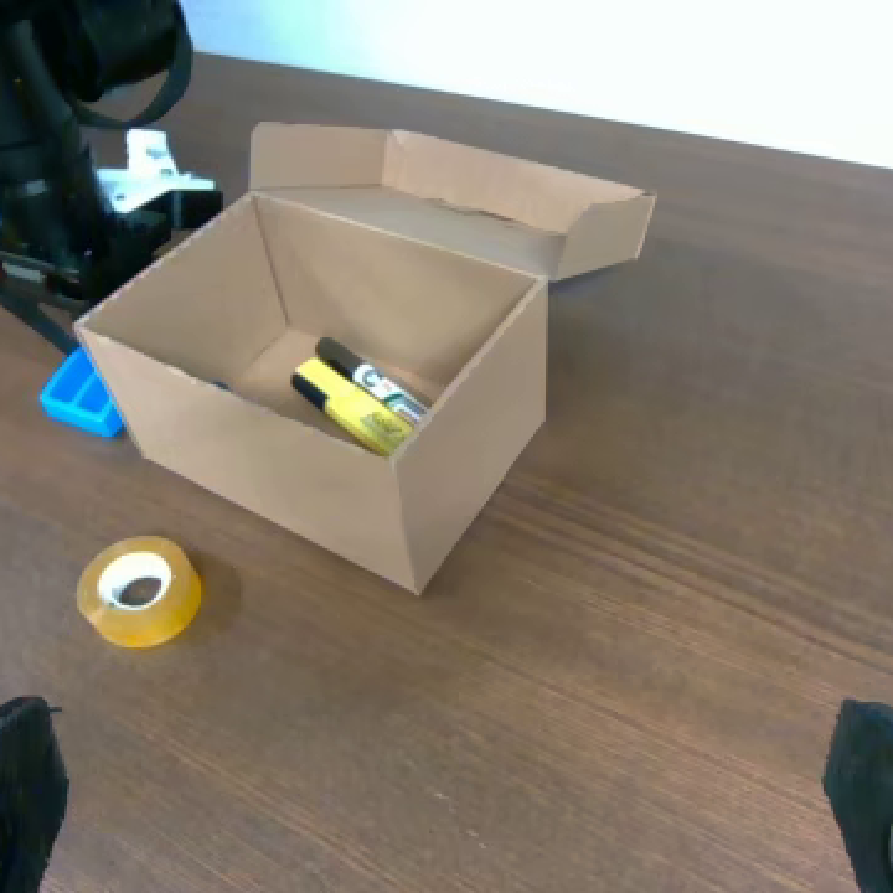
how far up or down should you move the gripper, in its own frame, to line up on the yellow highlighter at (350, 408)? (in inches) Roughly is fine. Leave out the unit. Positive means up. -4
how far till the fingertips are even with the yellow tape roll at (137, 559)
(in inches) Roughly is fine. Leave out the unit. 11
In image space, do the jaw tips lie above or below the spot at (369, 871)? above
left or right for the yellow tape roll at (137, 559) left
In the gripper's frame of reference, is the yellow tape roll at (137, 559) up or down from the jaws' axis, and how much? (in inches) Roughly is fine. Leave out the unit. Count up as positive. -6
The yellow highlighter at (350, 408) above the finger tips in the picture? yes
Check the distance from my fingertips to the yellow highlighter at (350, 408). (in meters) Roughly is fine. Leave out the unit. 0.38
